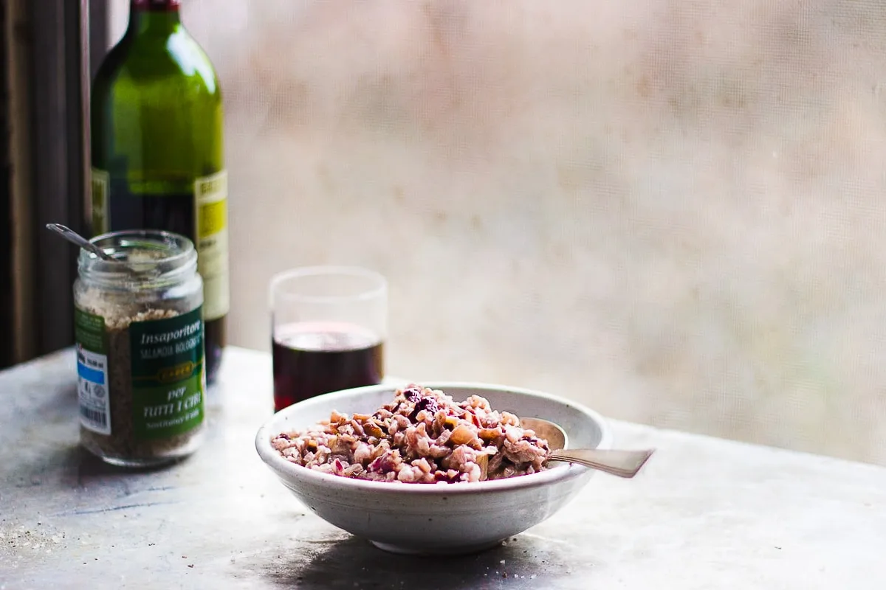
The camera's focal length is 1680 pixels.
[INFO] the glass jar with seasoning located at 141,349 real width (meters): 0.06
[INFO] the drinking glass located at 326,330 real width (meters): 0.07
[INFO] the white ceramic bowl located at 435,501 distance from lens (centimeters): 71
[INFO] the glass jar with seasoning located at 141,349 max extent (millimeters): 120
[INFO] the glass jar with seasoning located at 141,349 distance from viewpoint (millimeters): 841
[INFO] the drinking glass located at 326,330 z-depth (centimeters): 93
